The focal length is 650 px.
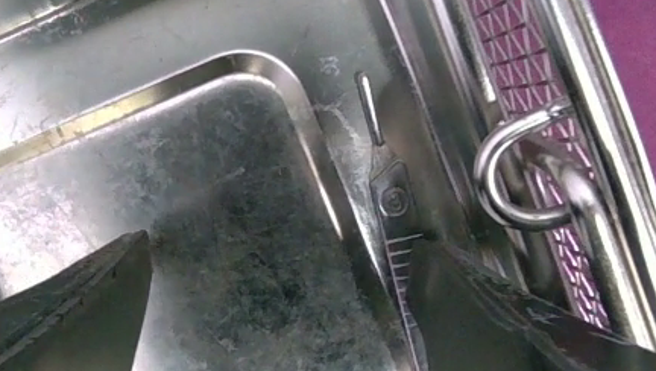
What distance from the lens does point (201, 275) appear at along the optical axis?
176mm

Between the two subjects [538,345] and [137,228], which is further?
[137,228]

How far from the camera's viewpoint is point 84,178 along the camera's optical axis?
6.77 inches

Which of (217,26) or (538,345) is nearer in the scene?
(538,345)

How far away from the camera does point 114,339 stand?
12.5cm

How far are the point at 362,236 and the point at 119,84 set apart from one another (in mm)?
75

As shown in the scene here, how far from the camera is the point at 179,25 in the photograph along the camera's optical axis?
162mm

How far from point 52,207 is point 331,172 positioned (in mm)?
76

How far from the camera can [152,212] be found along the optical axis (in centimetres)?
17.4

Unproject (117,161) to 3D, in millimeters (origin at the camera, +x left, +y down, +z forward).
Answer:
(56, -6, 171)

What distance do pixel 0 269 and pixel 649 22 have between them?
176mm

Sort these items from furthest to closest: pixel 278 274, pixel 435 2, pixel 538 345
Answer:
1. pixel 278 274
2. pixel 435 2
3. pixel 538 345

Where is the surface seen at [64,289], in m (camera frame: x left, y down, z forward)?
(0.044, 0.018, 0.107)

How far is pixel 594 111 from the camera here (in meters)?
0.089

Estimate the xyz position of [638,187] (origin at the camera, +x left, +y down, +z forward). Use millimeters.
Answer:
(-42, 0, 90)

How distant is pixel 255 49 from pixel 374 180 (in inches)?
1.78

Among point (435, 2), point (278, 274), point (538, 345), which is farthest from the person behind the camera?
point (278, 274)

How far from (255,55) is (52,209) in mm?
69

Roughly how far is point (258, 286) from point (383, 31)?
0.074 m

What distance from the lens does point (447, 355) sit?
0.408 feet

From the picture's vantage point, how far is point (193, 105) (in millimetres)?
168

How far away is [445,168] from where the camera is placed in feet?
0.548
